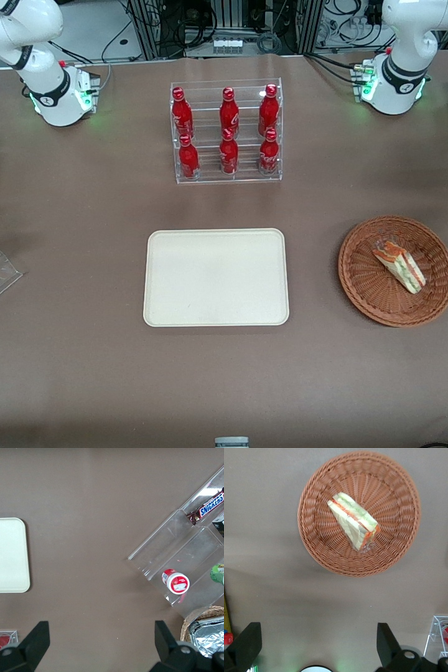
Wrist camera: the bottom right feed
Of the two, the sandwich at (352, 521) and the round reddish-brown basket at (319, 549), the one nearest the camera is the sandwich.
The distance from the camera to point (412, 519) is 477 mm.
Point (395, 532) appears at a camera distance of 520 mm.
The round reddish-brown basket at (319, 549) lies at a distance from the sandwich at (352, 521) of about 134 mm.
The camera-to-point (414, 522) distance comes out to 474 mm.
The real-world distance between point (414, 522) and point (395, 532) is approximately 59 mm.
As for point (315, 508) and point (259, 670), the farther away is point (259, 670).
